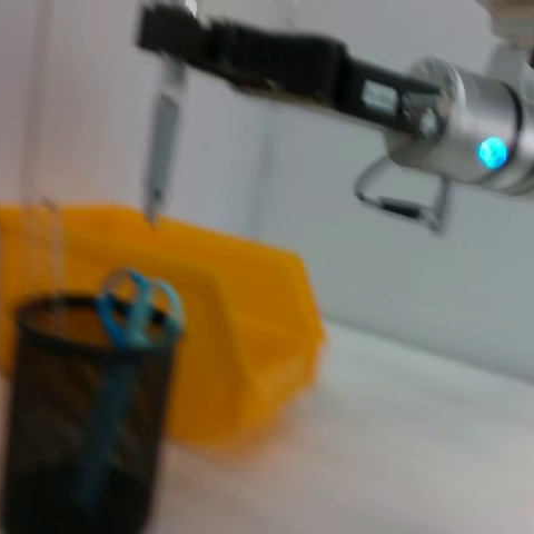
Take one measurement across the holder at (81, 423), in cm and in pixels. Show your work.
Physical span ≈ 7.0 cm
Opposite edges: (11, 412), (162, 424)
Apparent span = sqrt((162 - 11)^2 + (424 - 412)^2) = 151 px
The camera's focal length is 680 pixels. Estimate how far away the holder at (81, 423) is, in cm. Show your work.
Distance from the camera = focal length * physical span / apparent span = 680 * 7.0 / 151 = 31.5 cm
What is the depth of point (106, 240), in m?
0.44
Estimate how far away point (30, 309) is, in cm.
34.4
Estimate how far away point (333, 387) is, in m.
0.61
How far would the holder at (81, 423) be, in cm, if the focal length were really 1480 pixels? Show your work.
Distance from the camera = focal length * physical span / apparent span = 1480 * 7.0 / 151 = 68.6 cm
